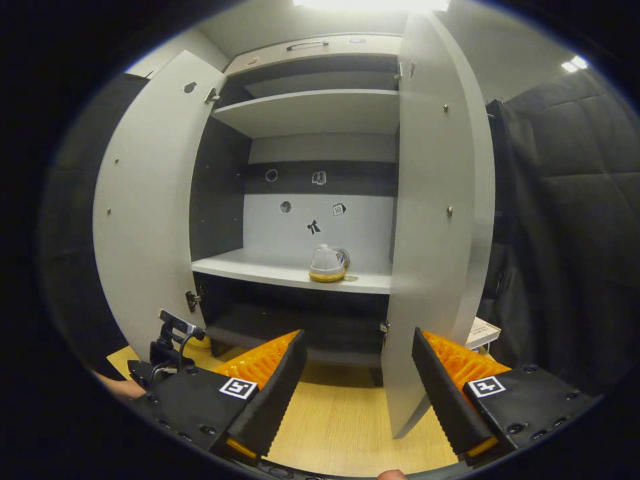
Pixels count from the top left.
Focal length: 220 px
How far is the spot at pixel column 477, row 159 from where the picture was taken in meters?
approx. 0.087 m
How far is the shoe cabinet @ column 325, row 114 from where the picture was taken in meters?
approx. 0.479 m
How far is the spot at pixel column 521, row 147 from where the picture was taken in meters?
approx. 0.520 m
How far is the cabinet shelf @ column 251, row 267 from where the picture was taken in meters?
approx. 0.482 m
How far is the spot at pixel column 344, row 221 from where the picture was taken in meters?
approx. 0.640 m
